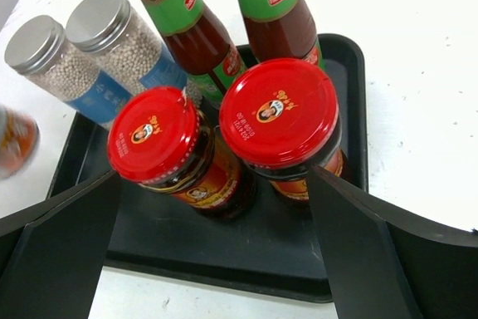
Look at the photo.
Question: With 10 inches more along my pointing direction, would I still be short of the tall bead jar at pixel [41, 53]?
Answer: No.

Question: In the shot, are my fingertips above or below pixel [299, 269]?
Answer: Above.

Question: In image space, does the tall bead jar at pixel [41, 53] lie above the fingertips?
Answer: Yes.

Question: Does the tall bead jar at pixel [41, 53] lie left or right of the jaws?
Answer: Left.

